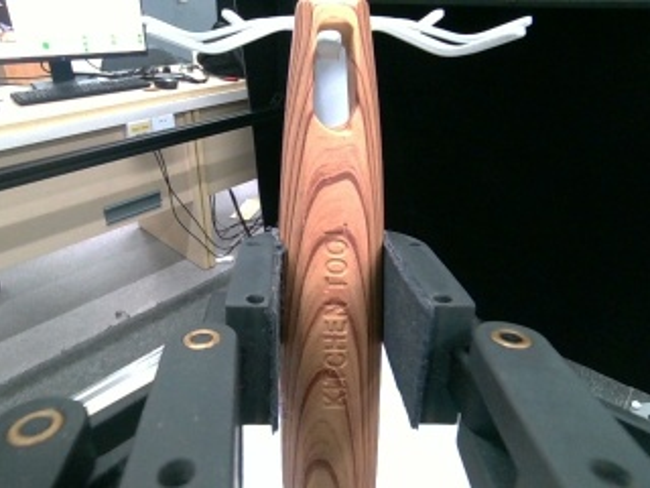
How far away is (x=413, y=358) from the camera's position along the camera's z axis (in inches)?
3.33

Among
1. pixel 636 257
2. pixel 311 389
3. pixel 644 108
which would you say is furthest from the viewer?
pixel 636 257

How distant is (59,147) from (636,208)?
52.44 inches

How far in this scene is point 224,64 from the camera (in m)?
1.704

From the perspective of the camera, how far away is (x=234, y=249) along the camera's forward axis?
1.937 m

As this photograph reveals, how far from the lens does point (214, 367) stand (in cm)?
6.3

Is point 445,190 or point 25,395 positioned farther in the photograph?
point 25,395

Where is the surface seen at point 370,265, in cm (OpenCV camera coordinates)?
(1.0, 0.5, 10.1)

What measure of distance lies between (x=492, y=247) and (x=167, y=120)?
1.065m

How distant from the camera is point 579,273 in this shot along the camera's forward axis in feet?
2.627

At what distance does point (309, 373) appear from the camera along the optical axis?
0.322ft

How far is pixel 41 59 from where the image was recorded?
54.28 inches

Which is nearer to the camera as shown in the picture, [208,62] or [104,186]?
[104,186]

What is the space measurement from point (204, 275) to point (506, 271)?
4.011 ft

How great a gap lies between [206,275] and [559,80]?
1.403 metres

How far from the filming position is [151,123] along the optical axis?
1360 millimetres

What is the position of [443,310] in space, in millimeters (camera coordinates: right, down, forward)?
(20, 11, 77)

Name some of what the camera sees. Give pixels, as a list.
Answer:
- hooks [456,49]
